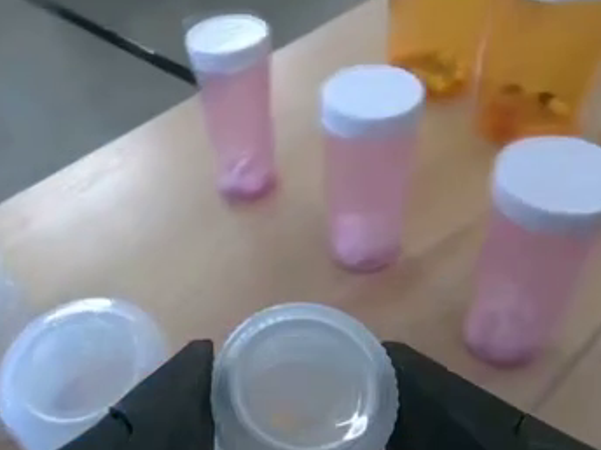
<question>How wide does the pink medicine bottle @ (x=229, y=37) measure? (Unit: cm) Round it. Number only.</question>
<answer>2</answer>
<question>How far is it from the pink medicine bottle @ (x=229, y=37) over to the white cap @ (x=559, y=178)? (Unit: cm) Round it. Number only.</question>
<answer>11</answer>
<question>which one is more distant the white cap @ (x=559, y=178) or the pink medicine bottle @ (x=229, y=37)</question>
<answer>pink medicine bottle</answer>
